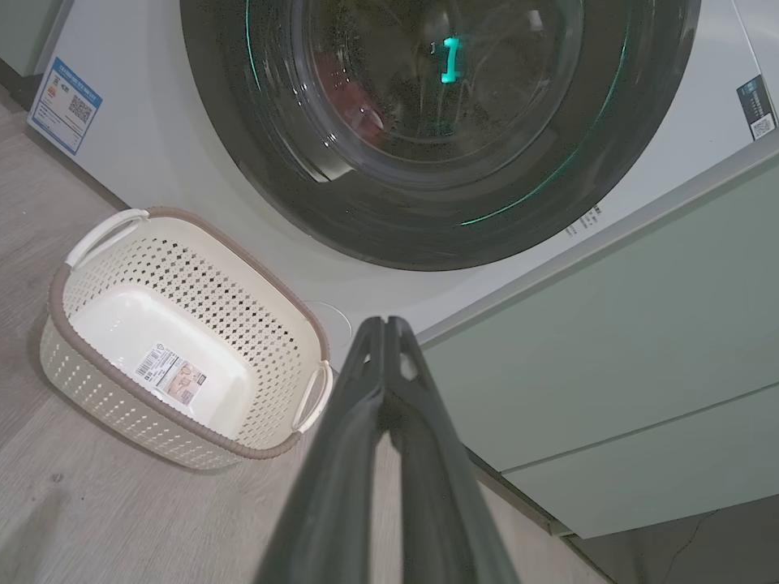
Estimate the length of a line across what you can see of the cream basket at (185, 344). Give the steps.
Physical size ~ 25.3 cm
Edge pixels: (116, 430), (254, 261)
Size in pixels = sqrt((254 - 116)**2 + (430 - 261)**2) = 218 px
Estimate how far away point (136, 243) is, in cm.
49.0
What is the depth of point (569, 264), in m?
0.544
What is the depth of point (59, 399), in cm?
42.9
